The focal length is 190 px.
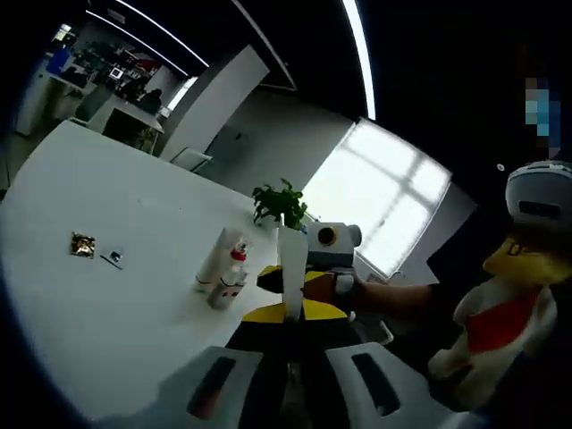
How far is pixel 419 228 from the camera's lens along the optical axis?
2154mm

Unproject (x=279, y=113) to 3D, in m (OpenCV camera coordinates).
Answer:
(-0.211, -1.909, 3.227)

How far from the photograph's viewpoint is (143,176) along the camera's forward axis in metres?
0.63

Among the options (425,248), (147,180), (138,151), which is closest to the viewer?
(147,180)

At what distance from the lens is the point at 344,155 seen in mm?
2709

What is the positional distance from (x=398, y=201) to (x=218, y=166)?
3.21 metres

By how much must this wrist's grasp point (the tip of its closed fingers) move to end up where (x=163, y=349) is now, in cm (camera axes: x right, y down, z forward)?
(-20.6, 17.2, 7.0)

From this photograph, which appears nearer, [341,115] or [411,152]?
[411,152]

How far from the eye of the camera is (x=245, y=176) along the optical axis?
3.20 metres

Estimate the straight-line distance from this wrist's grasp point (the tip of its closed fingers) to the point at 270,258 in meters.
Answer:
0.77

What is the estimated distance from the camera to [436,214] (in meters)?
2.02

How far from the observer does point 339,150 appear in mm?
2749

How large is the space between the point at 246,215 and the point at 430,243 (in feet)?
7.63

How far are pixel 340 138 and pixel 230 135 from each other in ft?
7.21

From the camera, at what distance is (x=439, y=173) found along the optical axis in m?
2.12

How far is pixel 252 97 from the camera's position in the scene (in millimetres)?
3567

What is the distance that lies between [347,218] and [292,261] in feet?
8.52

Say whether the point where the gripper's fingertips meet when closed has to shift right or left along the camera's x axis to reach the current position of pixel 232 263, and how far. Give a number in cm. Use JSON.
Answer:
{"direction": "left", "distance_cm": 12.9}

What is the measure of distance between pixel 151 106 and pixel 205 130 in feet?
4.72

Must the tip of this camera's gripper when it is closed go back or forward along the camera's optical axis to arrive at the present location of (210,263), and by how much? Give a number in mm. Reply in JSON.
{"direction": "forward", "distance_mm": 246}

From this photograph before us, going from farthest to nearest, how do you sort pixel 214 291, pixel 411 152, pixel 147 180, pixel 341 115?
1. pixel 341 115
2. pixel 411 152
3. pixel 147 180
4. pixel 214 291

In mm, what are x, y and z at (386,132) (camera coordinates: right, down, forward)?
(1519, -1281, 2517)

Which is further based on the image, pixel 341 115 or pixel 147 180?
pixel 341 115

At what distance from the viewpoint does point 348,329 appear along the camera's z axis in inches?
2.66

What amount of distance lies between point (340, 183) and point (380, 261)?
1240 millimetres

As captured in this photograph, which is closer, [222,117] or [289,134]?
[222,117]

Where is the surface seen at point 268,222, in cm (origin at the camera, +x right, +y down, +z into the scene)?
(-14.1, 5.3, 121.2)
